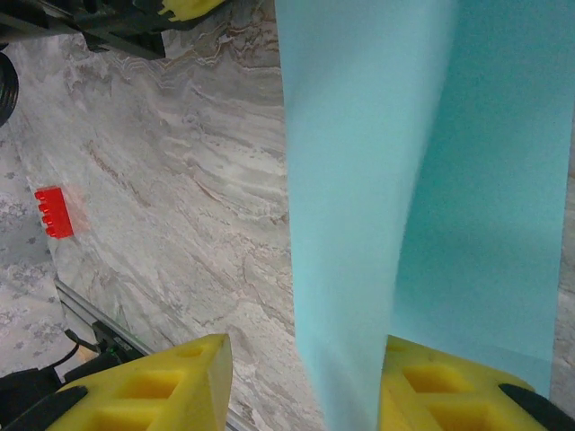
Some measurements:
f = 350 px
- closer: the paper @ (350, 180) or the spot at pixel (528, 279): spot at pixel (528, 279)
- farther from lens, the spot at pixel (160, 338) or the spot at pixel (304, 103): spot at pixel (160, 338)
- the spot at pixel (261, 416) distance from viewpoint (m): 0.250
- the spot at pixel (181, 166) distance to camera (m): 0.227
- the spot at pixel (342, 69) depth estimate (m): 0.130
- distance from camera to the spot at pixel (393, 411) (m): 0.061
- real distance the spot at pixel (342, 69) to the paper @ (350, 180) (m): 0.042
